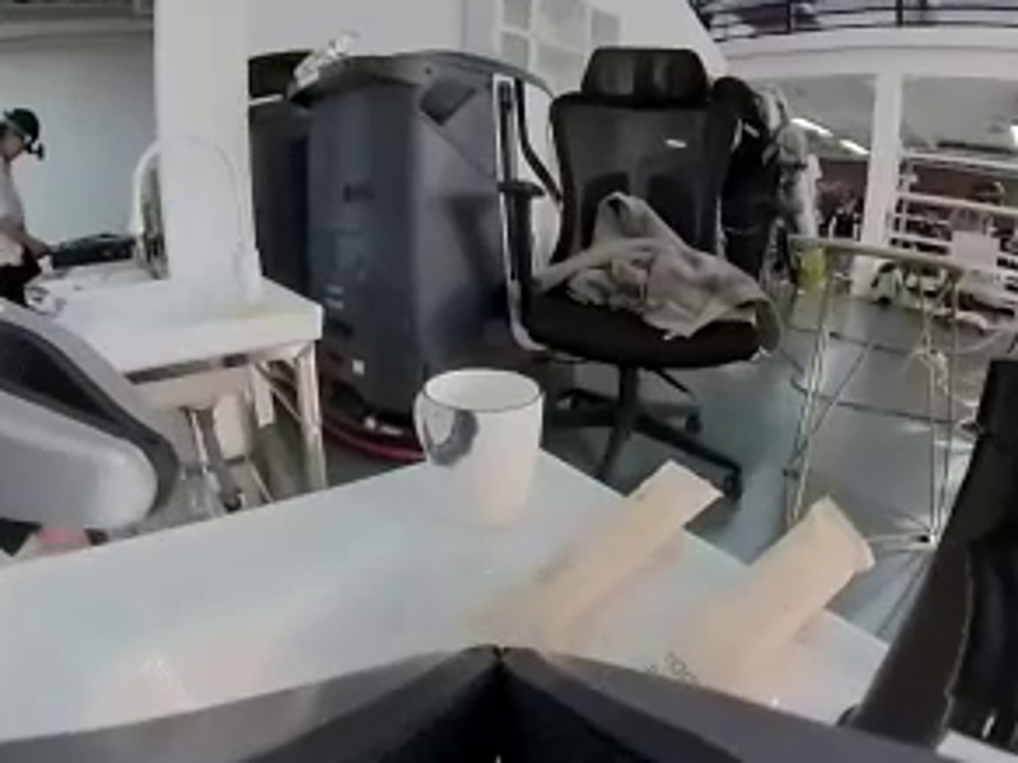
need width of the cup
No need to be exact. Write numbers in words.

Seven centimetres.

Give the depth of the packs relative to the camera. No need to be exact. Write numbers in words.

Thirty centimetres.

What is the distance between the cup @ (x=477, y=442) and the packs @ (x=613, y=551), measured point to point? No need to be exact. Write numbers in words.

Ten centimetres.

